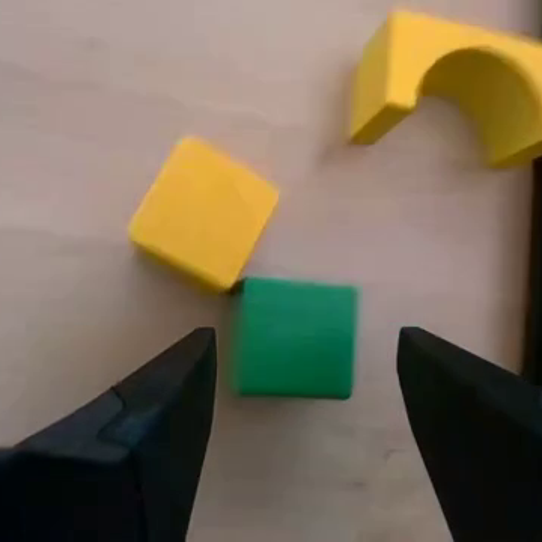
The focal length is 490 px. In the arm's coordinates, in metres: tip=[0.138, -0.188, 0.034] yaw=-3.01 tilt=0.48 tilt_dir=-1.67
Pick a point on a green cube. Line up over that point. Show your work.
Green cube: pixel (297, 339)
Going straight down, the gripper lands at: (296, 350)
Error right in the picture ≈ -0.001 m
Error up in the picture ≈ 0.002 m
Picture right, in the arm's axes = (cos(yaw), sin(yaw)) = (cos(-3.01), sin(-3.01)) = (-0.991, -0.131)
Picture up, in the arm's axes = (-sin(yaw), cos(yaw)) = (0.131, -0.991)
Move = error right * picture right + error up * picture up = -0.001 * (-0.991, -0.131) + 0.002 * (0.131, -0.991) = (0.001, -0.002) m
Goal = tip + move = (0.138, -0.188) + (0.001, -0.002) = (0.139, -0.190) m
Distance to move = sqrt(0.001^2 + (-0.002)^2) = 0.002 m
Lined up to begin with (within 0.02 m)? 0.002 < 0.02, so yes
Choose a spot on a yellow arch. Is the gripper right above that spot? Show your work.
Yellow arch: pixel (465, 83)
Going straight down, the gripper lands at: (296, 350)
Error right in the picture ≈ 0.061 m
Error up in the picture ≈ 0.088 m
Picture right, in the arm's axes = (cos(yaw), sin(yaw)) = (cos(-3.01), sin(-3.01)) = (-0.991, -0.131)
Picture up, in the arm's axes = (-sin(yaw), cos(yaw)) = (0.131, -0.991)
Move = error right * picture right + error up * picture up = 0.061 * (-0.991, -0.131) + 0.088 * (0.131, -0.991) = (-0.049, -0.095) m
Goal = tip + move = (0.138, -0.188) + (-0.049, -0.095) = (0.089, -0.283) m
Distance to move = sqrt((-0.049)^2 + (-0.095)^2) = 0.107 m
Lined up (within 0.02 m)? 0.107 >= 0.02, so no
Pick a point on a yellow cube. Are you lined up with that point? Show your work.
Yellow cube: pixel (204, 210)
Going straight down, the gripper lands at: (296, 350)
Error right in the picture ≈ -0.025 m
Error up in the picture ≈ 0.037 m
Picture right, in the arm's axes = (cos(yaw), sin(yaw)) = (cos(-3.01), sin(-3.01)) = (-0.991, -0.131)
Picture up, in the arm's axes = (-sin(yaw), cos(yaw)) = (0.131, -0.991)
Move = error right * picture right + error up * picture up = -0.025 * (-0.991, -0.131) + 0.037 * (0.131, -0.991) = (0.030, -0.033) m
Goal = tip + move = (0.138, -0.188) + (0.030, -0.033) = (0.168, -0.221) m
Distance to move = sqrt(0.030^2 + (-0.033)^2) = 0.045 m
Lined up (within 0.02 m)? 0.045 >= 0.02, so no
